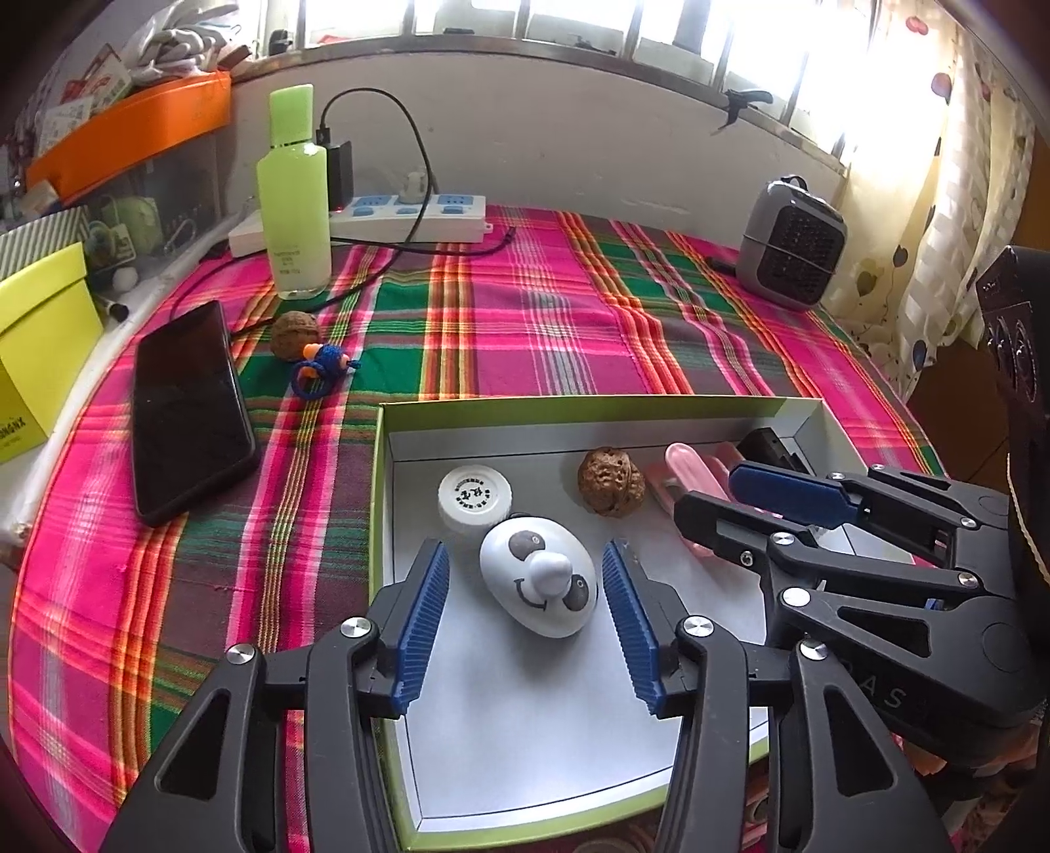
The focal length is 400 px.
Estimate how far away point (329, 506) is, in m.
0.152
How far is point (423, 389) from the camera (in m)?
0.198
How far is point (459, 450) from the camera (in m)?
0.169
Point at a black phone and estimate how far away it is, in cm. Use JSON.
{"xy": [191, 407], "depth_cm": 15.8}
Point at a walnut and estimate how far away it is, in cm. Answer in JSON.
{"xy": [611, 489], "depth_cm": 15.0}
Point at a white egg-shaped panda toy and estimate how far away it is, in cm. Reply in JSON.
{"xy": [539, 584], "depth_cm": 12.1}
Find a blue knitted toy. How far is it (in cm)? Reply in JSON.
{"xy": [322, 368], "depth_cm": 17.9}
